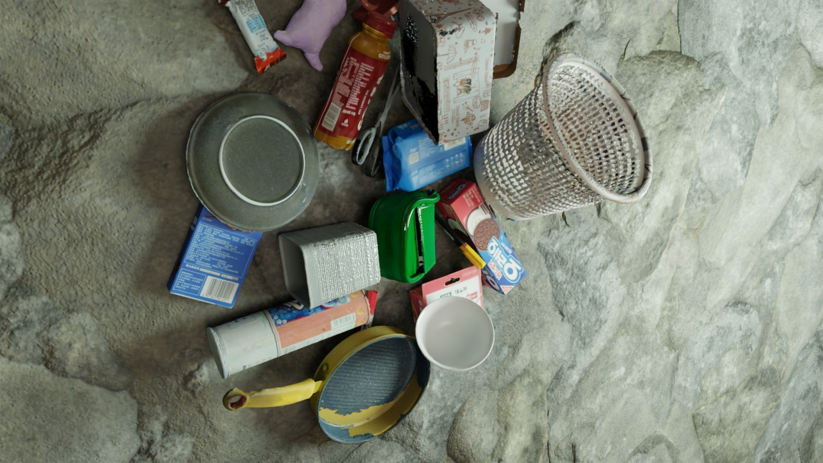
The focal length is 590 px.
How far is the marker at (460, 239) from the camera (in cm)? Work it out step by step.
Edges: (436, 212), (483, 267)
True size across the line of sight ≈ 11.5 cm
Apparent size = √((483 − 436)² + (267 − 212)²) = 72 px
Depth = focal length × true size / apparent size = 590 × 11.5 / 72 = 94.2 cm
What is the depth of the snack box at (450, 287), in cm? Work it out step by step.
Edges: (410, 301), (482, 285)
True size across the line of sight ≈ 11.9 cm
Apparent size = √((482 − 410)² + (301 − 285)²) = 74 px
Depth = focal length × true size / apparent size = 590 × 11.9 / 74 = 94.9 cm
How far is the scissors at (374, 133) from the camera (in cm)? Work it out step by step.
Edges: (397, 65), (368, 176)
True size across the line of sight ≈ 15.9 cm
Apparent size = √((397 − 368)² + (176 − 65)²) = 115 px
Depth = focal length × true size / apparent size = 590 × 15.9 / 115 = 81.6 cm
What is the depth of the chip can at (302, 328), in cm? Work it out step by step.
Edges: (212, 354), (376, 299)
True size across the line of sight ≈ 24.0 cm
Apparent size = √((376 − 212)² + (354 − 299)²) = 173 px
Depth = focal length × true size / apparent size = 590 × 24.0 / 173 = 81.8 cm
